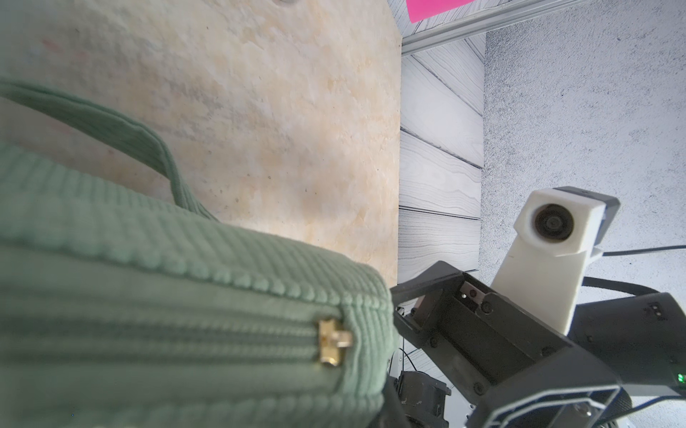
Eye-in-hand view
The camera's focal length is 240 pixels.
nearer to lens (the surface at 293,157 / the surface at 470,52): the surface at 293,157
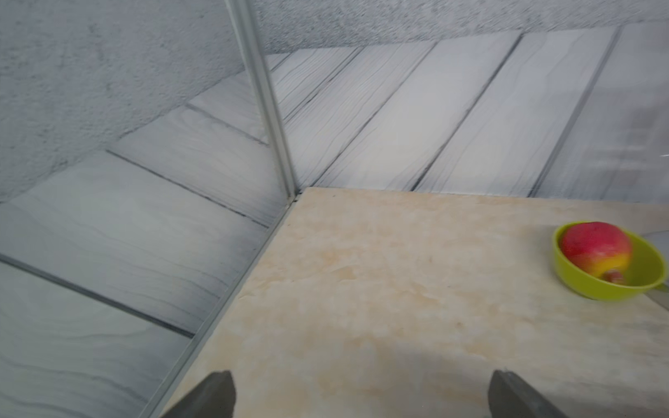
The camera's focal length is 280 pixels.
nearer to lens (the surface at 171,136 / the surface at 285,249): the surface at 171,136
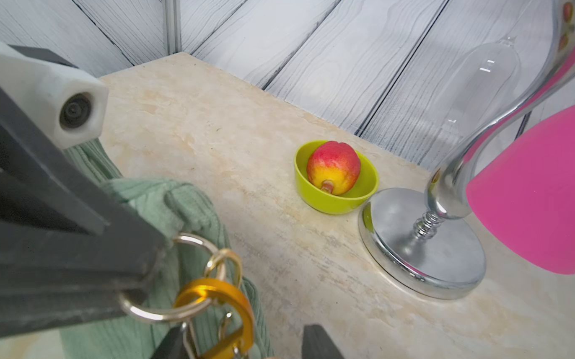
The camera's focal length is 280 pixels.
nearer to lens (the surface at 372,309 / the surface at 182,352): the surface at 182,352
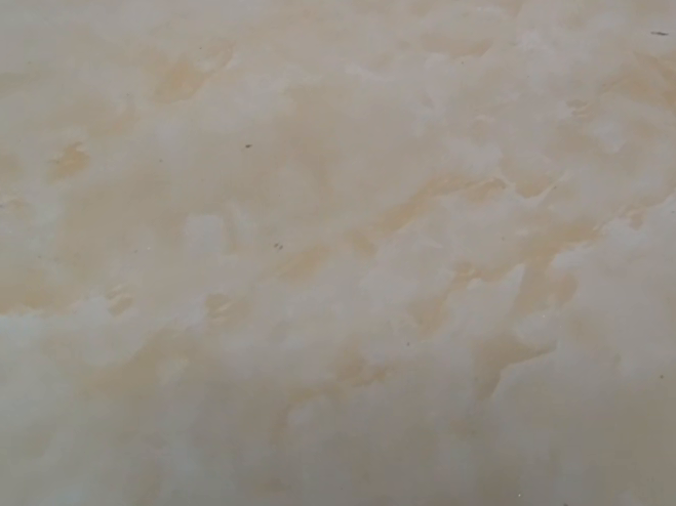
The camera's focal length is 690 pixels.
nearer to lens (the surface at 512,430 / the surface at 546,239): the surface at 512,430
